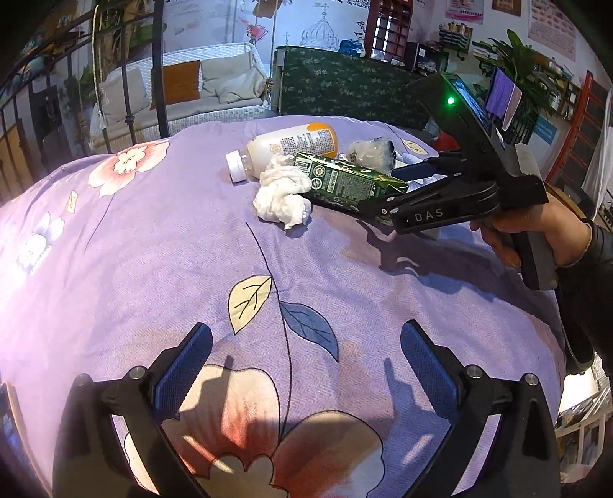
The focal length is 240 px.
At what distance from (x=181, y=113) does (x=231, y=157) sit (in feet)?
3.922

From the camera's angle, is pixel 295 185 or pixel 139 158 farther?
pixel 139 158

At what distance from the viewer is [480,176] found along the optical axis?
119 millimetres

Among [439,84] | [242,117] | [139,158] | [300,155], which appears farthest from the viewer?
[242,117]

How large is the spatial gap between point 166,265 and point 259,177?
0.152 metres

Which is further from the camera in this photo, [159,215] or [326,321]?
[159,215]

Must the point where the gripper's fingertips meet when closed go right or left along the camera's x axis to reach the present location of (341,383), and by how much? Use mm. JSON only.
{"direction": "right", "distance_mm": 21}

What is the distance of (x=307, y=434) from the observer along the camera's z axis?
0.105m

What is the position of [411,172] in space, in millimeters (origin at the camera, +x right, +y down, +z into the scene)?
(111, -92, 226)

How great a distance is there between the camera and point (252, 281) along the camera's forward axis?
0.597 ft

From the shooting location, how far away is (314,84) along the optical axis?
177.8 cm

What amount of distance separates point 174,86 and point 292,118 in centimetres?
150.3

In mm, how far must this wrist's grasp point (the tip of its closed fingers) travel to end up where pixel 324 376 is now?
42

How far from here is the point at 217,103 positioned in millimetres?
1099

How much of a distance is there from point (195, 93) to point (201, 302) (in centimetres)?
172.4

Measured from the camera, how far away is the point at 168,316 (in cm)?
14.8

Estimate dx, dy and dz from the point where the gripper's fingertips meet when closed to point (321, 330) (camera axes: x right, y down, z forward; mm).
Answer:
(10, 16, 29)

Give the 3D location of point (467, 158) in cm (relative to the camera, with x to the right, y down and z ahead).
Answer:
(10.7, -6.6, 12.0)

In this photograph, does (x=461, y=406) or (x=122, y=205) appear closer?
(x=461, y=406)

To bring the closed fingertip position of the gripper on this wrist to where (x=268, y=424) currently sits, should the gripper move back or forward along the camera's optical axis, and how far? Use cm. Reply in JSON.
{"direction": "back", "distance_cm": 2.2}

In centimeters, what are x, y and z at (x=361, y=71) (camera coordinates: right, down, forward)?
(53.2, -185.0, 175.0)

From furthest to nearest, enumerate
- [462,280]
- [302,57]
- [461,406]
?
[302,57] > [462,280] > [461,406]

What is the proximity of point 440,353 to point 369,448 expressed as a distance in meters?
0.078

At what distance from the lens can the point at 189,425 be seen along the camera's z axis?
0.098 metres

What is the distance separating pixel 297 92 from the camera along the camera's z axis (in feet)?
5.926

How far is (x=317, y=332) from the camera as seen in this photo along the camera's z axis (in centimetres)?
15.8

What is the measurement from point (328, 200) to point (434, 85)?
0.160 metres
